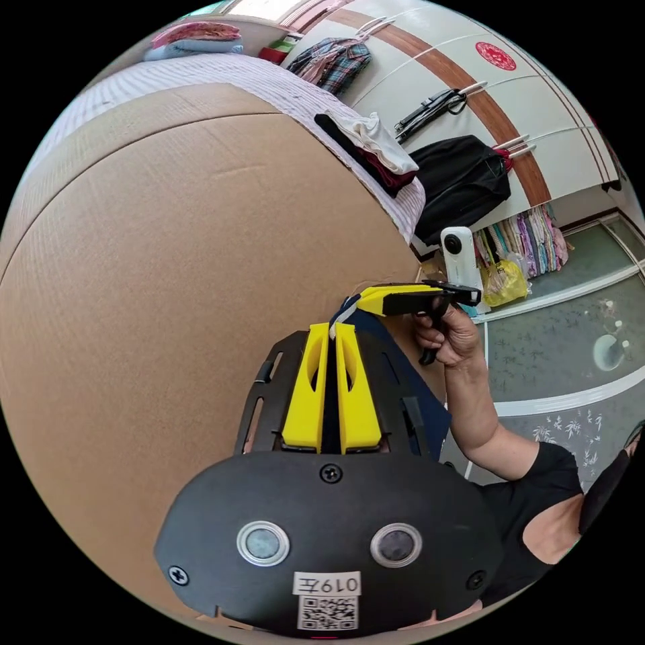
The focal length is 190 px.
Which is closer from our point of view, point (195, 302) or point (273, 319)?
point (195, 302)

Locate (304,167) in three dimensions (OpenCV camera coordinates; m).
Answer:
(-0.044, -0.323, 0.303)

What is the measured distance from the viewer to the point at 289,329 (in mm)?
223

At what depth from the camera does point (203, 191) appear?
0.602 feet

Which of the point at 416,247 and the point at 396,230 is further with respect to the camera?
the point at 416,247

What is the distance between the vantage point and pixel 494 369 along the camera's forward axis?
1282mm

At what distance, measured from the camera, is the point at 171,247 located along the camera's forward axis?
0.512 ft

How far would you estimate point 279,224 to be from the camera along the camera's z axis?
9.59 inches

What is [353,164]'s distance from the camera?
43.4cm

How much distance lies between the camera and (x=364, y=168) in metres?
0.468

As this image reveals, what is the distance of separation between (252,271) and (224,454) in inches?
8.04

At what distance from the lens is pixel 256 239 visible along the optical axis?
0.719ft

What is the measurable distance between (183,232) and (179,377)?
0.161 meters

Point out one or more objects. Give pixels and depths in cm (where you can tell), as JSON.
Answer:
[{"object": "brown cardboard sheet", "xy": [168, 269], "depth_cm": 15.2}, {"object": "dark blue shirt", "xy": [431, 418]}, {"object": "striped bed", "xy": [282, 80]}]

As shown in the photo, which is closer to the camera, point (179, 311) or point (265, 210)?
point (179, 311)

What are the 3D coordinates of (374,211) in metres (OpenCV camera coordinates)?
(0.119, -0.283, 0.407)

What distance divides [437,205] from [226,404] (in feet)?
6.366

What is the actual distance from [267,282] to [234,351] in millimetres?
90
